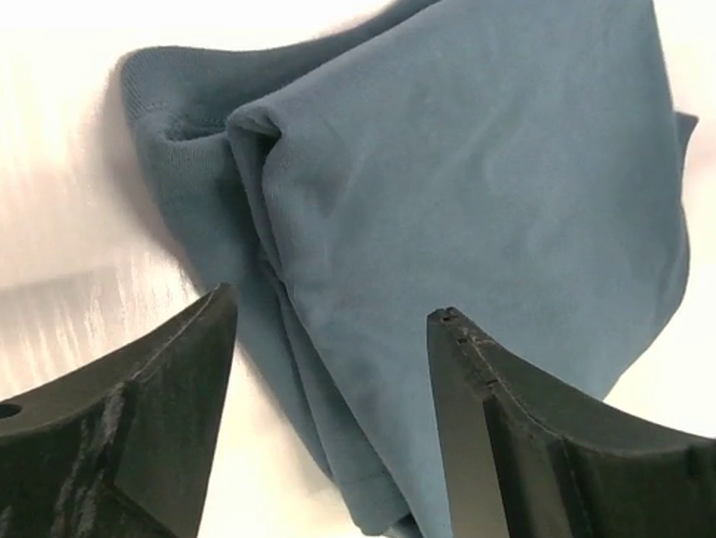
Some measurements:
Input: From where this photo was taken, how far away is the spot at (x=124, y=21)? Answer in cm.
Output: Close to 15.4cm.
Input: quick check: the spot at (x=616, y=210) or the spot at (x=164, y=302) closer to cam?
Output: Looks like the spot at (x=164, y=302).
Input: Of the spot at (x=508, y=427) and the spot at (x=608, y=290), which sits deeper in the scene?
Output: the spot at (x=608, y=290)
Input: the spot at (x=645, y=442) further than 20cm from cam
(Y/N)
Output: N
